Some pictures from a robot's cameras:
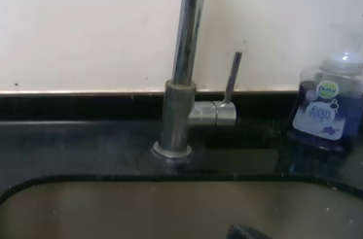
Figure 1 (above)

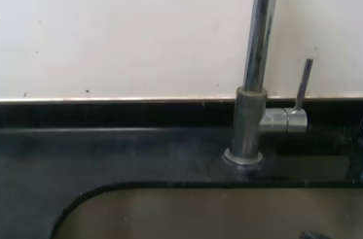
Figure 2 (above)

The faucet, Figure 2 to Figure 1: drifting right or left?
Left
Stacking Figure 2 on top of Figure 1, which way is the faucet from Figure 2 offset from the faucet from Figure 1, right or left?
Right
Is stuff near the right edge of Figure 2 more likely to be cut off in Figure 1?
No
